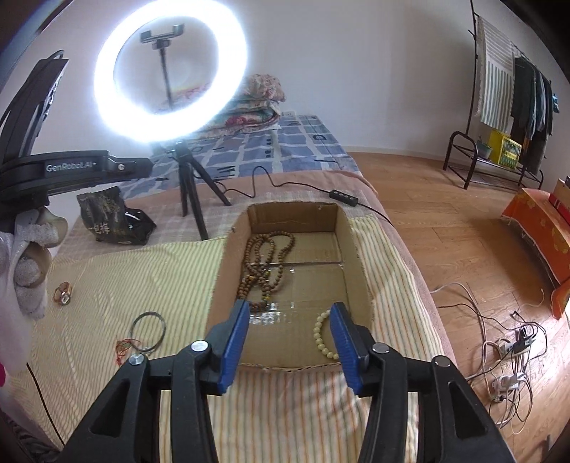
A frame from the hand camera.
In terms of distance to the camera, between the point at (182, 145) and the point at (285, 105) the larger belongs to the point at (285, 105).
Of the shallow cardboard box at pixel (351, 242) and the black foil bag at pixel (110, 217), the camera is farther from the black foil bag.
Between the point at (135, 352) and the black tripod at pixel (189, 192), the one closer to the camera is the point at (135, 352).
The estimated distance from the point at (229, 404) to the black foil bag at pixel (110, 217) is 45.4 cm.
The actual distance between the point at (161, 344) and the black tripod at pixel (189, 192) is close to 27.1 cm.
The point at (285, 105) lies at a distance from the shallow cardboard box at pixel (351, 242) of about 145.8 cm.
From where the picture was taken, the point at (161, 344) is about 25.2 cm away.
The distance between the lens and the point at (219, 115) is 94.8 cm.
